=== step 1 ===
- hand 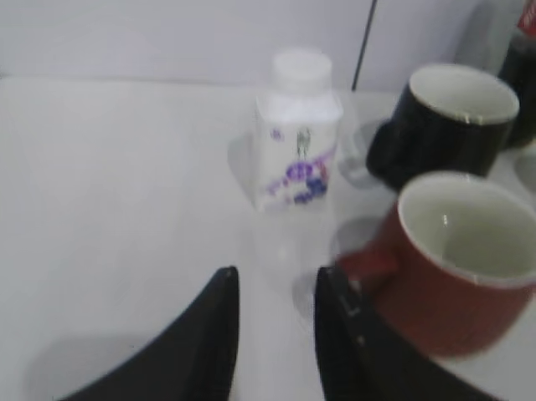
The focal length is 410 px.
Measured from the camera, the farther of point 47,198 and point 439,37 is point 439,37.
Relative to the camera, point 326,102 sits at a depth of 10.4 inches.
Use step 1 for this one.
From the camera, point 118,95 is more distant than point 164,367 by 14.1 inches.
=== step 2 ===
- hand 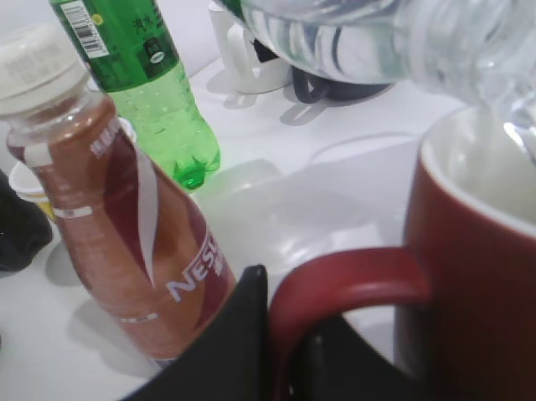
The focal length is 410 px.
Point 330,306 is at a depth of 3.0 inches.
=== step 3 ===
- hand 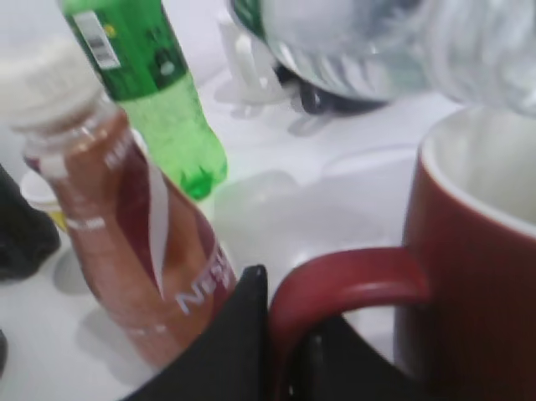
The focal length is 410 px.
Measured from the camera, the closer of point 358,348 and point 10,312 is point 358,348.
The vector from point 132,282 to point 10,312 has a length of 7.2 inches.
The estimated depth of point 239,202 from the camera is 12.4 inches.
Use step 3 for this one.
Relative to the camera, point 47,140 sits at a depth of 5.3 inches.
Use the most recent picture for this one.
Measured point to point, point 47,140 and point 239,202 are 7.4 inches apart.
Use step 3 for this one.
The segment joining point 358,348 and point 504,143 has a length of 2.8 inches.
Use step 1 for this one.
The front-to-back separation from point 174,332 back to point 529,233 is 5.5 inches.
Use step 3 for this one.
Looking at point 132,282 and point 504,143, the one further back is point 132,282.
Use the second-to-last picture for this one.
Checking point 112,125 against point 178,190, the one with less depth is point 112,125.
